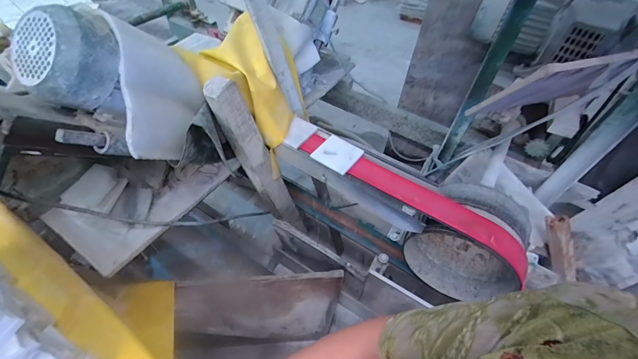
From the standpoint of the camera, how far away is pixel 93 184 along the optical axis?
2.335ft

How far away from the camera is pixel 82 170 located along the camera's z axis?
72.5 cm

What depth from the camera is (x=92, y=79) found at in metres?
0.48

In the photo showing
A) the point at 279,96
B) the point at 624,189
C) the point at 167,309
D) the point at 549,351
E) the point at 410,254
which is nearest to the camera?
the point at 549,351

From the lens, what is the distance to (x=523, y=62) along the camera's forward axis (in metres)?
1.13

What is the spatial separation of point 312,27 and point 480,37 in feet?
2.55

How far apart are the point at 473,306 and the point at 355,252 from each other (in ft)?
3.83

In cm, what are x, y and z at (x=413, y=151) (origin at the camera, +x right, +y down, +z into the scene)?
(56.4, -16.6, 181.7)

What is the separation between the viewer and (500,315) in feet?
0.76

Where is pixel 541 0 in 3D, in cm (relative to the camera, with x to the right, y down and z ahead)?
(68.8, -55.4, 93.7)

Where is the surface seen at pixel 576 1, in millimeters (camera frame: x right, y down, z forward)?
(764, -528, 902)

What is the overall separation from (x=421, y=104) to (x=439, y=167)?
1.554ft

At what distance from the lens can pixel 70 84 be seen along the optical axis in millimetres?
464

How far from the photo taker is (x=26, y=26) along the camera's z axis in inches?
18.30

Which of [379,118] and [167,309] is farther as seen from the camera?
[379,118]

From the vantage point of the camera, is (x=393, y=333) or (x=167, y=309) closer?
(x=393, y=333)

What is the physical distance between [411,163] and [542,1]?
924 millimetres

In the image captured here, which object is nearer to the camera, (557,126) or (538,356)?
(538,356)

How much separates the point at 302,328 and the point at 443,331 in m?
0.94

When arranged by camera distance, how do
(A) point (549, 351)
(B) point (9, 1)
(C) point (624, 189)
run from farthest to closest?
(B) point (9, 1) > (C) point (624, 189) > (A) point (549, 351)

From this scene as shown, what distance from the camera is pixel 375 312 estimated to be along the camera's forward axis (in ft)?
3.31

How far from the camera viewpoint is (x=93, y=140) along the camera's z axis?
488mm

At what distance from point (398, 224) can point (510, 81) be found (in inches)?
31.19
